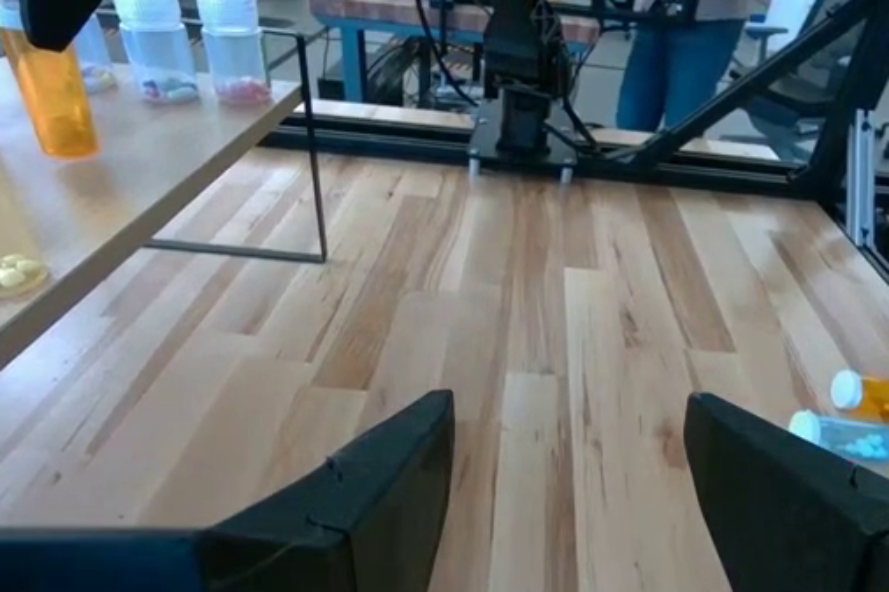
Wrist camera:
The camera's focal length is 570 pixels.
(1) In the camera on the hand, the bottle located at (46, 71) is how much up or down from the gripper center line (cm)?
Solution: up: 7.4
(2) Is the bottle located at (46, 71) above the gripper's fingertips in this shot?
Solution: yes
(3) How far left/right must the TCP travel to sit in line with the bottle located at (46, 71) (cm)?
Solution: left: 21.6
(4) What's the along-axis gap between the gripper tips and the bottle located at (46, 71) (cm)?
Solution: 16.4
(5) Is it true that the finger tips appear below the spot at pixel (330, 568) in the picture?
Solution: no
